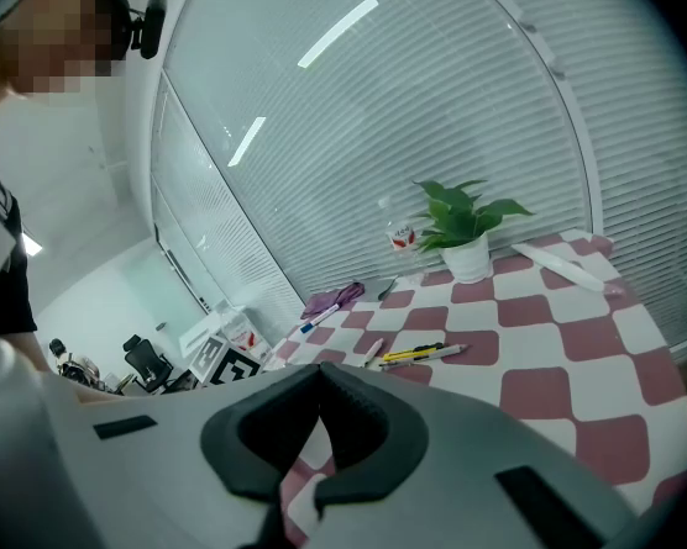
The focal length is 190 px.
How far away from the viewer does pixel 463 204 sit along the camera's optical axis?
0.301 m

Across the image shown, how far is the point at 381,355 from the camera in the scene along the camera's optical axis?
13.03 inches

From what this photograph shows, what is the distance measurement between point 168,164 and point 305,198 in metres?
1.327

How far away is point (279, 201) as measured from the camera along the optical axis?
66.7 centimetres

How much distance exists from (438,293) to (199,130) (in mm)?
1206

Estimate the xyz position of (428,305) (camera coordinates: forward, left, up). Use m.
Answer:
(0.386, -0.182, -0.066)

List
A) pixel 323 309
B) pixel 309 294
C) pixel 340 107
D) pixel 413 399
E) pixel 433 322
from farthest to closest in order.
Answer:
pixel 309 294 → pixel 323 309 → pixel 340 107 → pixel 433 322 → pixel 413 399

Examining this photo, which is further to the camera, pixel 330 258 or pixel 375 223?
pixel 330 258

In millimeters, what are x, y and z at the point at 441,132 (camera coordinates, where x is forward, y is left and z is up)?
(344, -233, 320)

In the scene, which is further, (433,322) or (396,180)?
(396,180)

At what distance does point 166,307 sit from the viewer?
237.2cm

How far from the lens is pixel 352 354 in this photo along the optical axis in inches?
14.54

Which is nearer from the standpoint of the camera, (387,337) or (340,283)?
(387,337)

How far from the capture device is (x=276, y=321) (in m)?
1.298

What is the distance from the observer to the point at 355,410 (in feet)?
0.245

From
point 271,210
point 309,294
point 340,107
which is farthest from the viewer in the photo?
point 309,294

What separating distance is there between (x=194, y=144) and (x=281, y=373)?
1211 mm

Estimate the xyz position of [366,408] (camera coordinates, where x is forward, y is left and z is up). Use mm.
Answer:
(69, -11, -57)

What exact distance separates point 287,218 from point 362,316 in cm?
48.3

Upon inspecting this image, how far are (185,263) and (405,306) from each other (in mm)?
2544

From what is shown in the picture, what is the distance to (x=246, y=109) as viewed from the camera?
481 mm

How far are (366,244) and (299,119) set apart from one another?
1.484ft

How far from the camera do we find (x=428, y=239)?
362 millimetres
